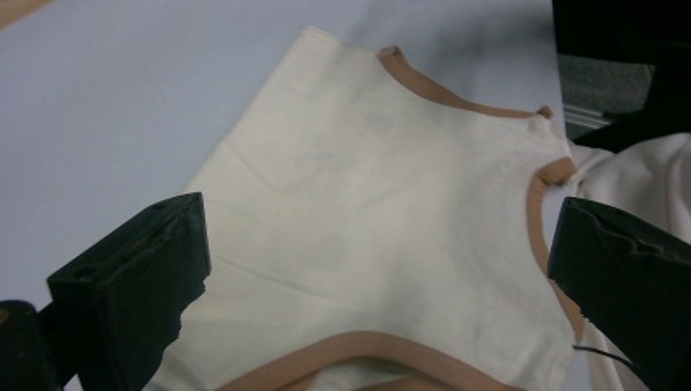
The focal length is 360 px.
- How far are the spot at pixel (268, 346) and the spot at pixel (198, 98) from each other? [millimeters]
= 198
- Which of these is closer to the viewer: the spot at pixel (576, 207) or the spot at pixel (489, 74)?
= spot at pixel (576, 207)
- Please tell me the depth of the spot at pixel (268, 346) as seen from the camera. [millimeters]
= 169
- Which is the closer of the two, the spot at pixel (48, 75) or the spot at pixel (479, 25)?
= spot at pixel (48, 75)
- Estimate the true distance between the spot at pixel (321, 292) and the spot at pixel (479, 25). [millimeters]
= 325
